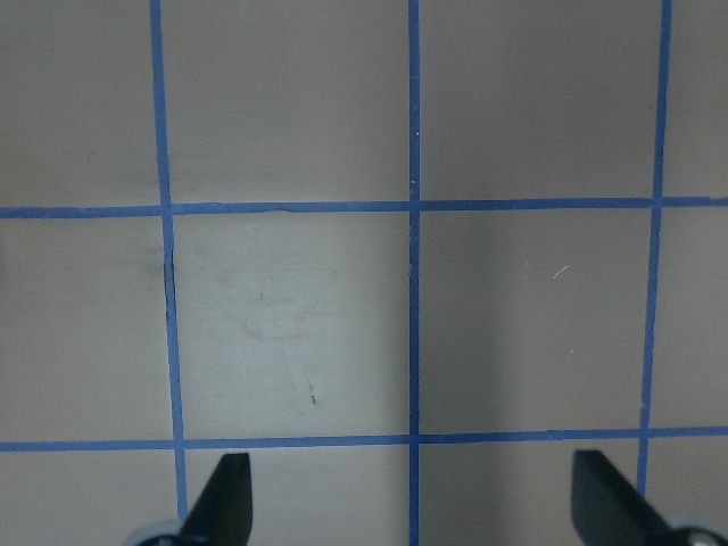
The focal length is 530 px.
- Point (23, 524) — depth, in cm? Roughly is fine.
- 54 cm
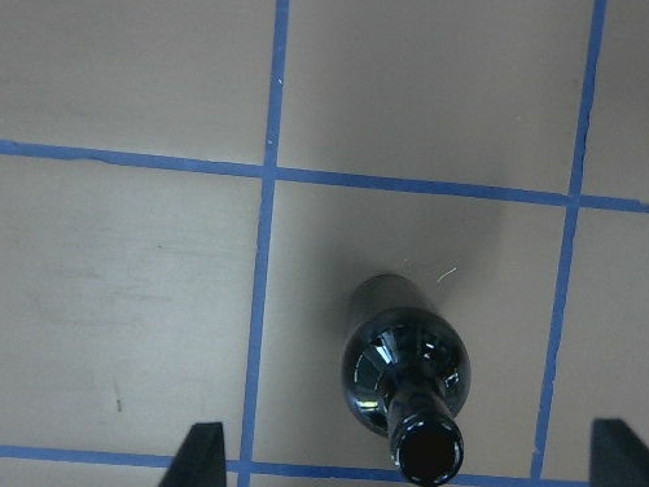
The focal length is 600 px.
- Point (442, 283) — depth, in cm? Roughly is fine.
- 47 cm
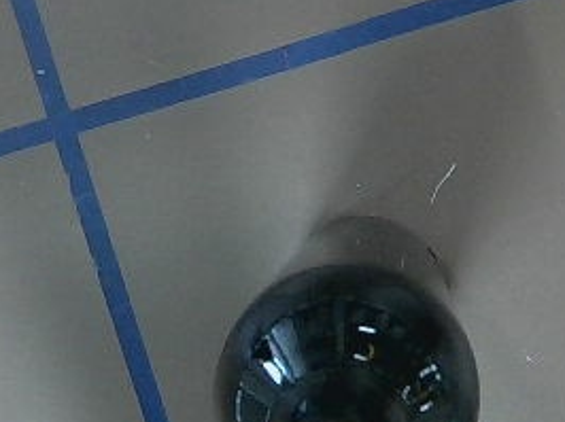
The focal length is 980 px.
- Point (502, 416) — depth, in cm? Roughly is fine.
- 41 cm
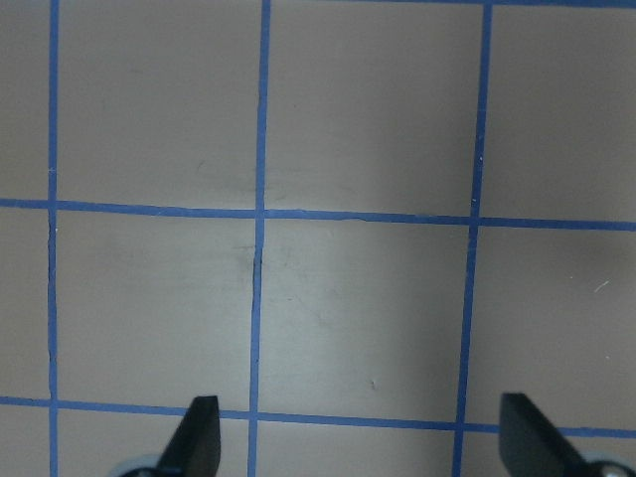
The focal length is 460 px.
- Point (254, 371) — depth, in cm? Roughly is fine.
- 53 cm
